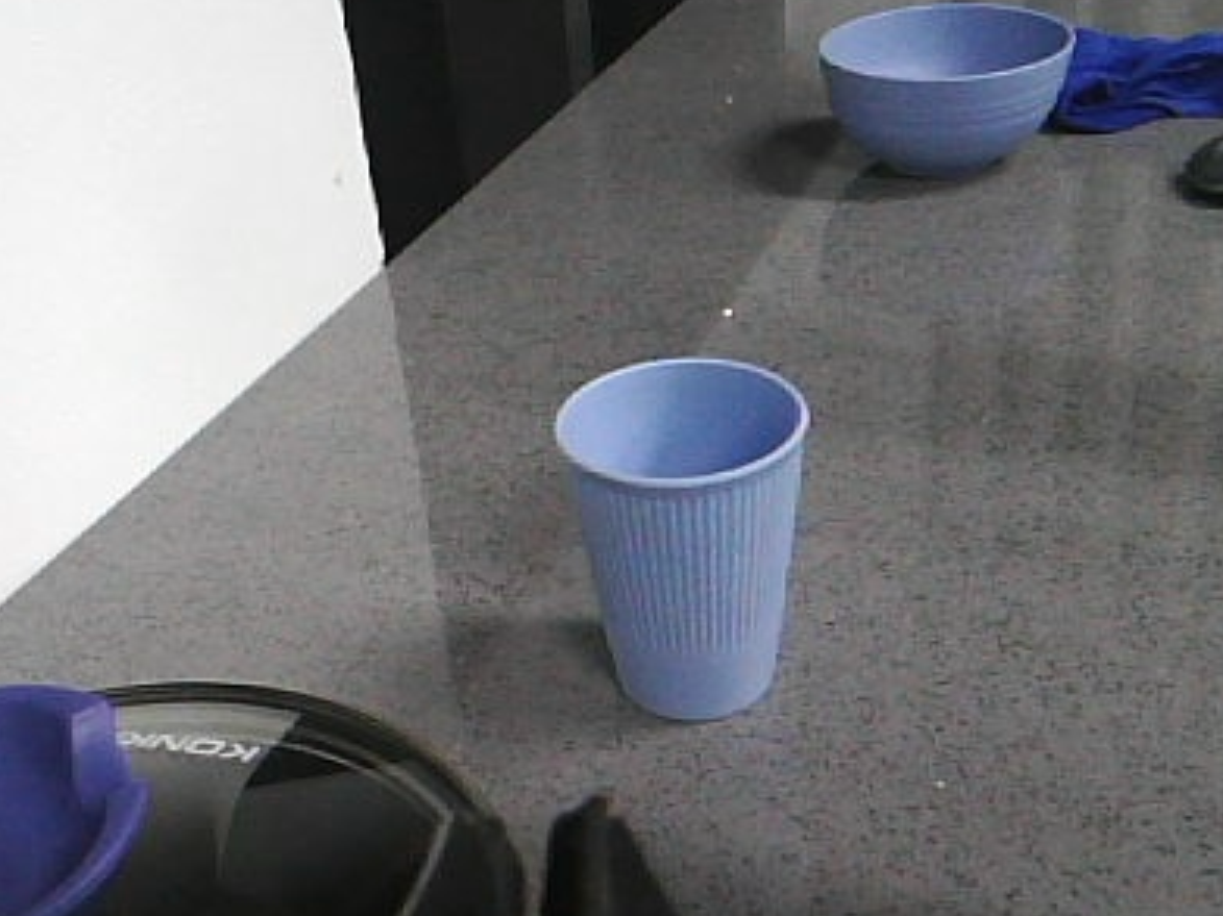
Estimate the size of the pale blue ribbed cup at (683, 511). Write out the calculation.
Actual size ≈ 12.3 cm
Opposite edges: (683, 361), (683, 717)
Apparent size = 717 - 361 = 356 px
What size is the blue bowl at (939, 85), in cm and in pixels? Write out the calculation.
Actual size ≈ 12.6 cm
Opposite edges: (830, 90), (1058, 90)
Apparent size = 1058 - 830 = 228 px
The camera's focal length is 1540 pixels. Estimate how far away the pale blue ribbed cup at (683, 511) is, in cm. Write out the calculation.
Depth = focal length * actual size / apparent size = 1540 * 12.3 / 356 = 53.2 cm
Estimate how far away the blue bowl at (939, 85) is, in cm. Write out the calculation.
Depth = focal length * actual size / apparent size = 1540 * 12.6 / 228 = 85.1 cm
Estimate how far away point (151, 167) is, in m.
0.682
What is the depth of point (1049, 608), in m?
0.569
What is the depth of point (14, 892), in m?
0.242
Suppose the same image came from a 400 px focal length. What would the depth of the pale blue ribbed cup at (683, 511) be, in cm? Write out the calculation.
Depth = focal length * actual size / apparent size = 400 * 12.3 / 356 = 13.8 cm
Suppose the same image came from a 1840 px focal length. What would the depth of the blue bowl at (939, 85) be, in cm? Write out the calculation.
Depth = focal length * actual size / apparent size = 1840 * 12.6 / 228 = 101.7 cm
